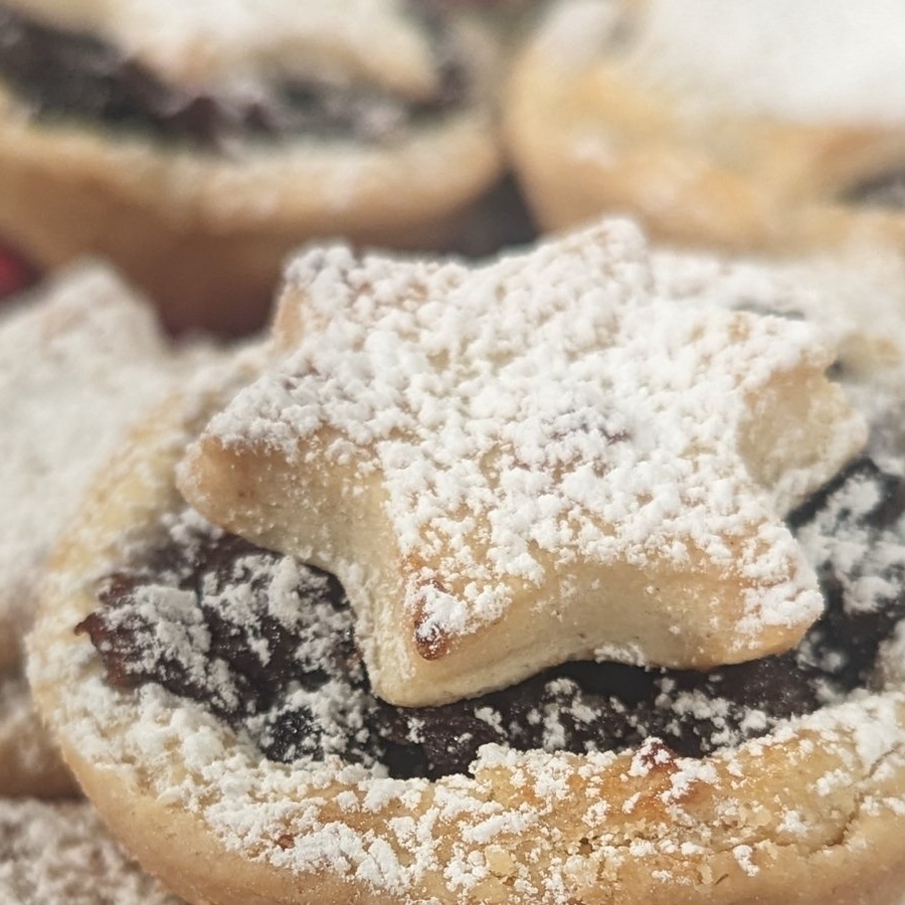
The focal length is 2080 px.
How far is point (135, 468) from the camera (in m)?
0.159
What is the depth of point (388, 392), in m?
0.149
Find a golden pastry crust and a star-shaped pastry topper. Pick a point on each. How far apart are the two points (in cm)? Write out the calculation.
Golden pastry crust: pixel (575, 807), depth ≈ 13.7 cm
Star-shaped pastry topper: pixel (532, 463), depth ≈ 14.5 cm
Gap in the image plane ≈ 2.3 cm
Depth gap = 14.5 - 13.7 = 0.8 cm
Straight-line distance = √(gap in the image plane² + depth gap²) = √(2.3² + 0.8²) = 2.4 cm
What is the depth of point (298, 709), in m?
0.145
